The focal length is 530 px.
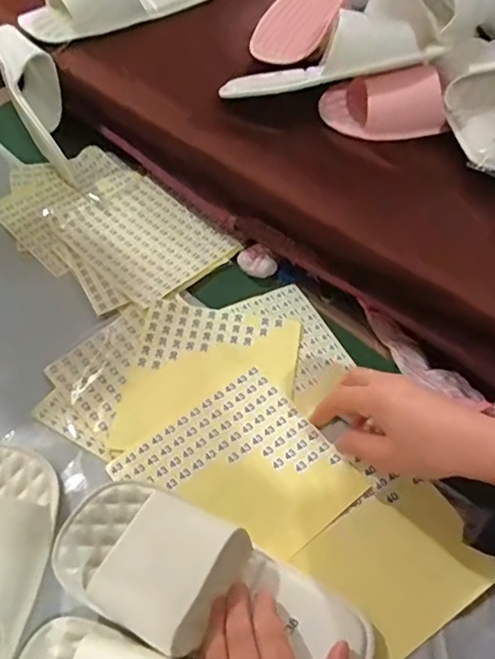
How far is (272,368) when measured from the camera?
0.519 metres

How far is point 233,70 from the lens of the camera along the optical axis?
25.59 inches

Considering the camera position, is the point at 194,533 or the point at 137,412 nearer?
the point at 194,533

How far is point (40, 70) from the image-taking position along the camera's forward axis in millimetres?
714

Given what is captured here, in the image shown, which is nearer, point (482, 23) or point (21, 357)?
point (21, 357)

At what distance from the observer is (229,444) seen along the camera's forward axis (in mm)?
469

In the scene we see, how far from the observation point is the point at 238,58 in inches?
26.57

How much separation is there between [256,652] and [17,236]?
51.4 cm

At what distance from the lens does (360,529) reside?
0.436 meters

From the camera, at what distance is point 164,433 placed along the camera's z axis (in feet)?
1.558

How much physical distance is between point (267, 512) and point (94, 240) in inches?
14.47

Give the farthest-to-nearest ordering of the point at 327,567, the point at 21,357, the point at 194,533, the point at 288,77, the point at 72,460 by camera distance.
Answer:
the point at 288,77 → the point at 21,357 → the point at 72,460 → the point at 327,567 → the point at 194,533

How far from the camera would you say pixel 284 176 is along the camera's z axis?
558 mm

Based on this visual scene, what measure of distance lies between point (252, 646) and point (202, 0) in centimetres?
79.1

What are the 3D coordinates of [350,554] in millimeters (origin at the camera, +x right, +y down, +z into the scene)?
(83, 182, 427)

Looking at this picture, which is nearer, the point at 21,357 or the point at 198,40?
the point at 21,357

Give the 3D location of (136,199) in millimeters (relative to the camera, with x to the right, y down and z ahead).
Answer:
(-138, -161, 662)

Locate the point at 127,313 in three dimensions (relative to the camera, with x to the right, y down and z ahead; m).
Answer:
(-0.126, -0.016, 0.557)

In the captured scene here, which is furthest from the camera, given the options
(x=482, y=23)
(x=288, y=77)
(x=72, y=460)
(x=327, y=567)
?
(x=482, y=23)

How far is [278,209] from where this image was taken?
56.2 centimetres

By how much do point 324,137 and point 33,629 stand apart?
1.712ft

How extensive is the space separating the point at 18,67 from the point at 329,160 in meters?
0.399

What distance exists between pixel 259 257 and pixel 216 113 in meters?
0.166
